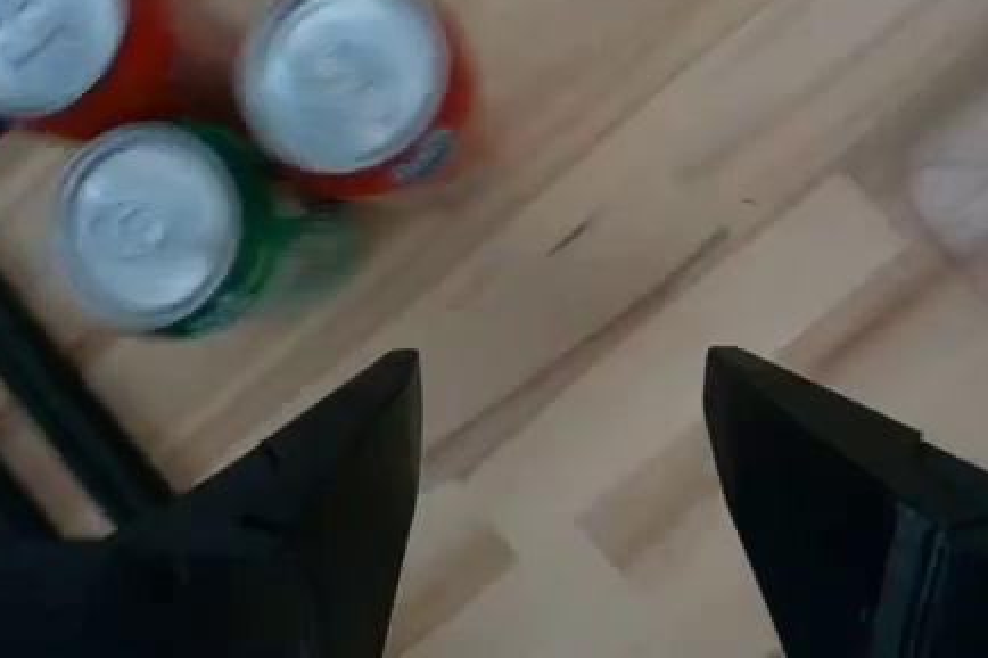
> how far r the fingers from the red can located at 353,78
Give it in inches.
Roughly 4.6 in.
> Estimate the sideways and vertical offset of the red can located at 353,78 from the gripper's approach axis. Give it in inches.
It's 1.8 in left and 1.3 in up in the gripper's frame.
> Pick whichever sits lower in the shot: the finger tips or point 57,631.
Point 57,631 is lower in the shot.
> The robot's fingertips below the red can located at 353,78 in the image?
Yes.
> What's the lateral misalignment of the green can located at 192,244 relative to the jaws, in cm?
Something like 9.0 cm left.
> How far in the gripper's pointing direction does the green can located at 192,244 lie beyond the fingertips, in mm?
91 mm.
